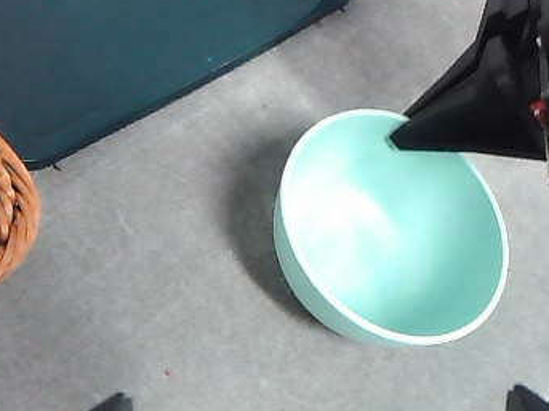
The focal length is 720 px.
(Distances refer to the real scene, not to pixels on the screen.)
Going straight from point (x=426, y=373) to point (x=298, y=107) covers 16.5 centimetres.
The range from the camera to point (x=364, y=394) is 35.2 centimetres.
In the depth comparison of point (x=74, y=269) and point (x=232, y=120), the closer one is point (x=74, y=269).
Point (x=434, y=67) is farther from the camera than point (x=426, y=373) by 10.6 centimetres.
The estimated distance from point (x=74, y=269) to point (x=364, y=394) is 14.9 centimetres.
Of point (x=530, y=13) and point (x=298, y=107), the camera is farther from point (x=298, y=107).
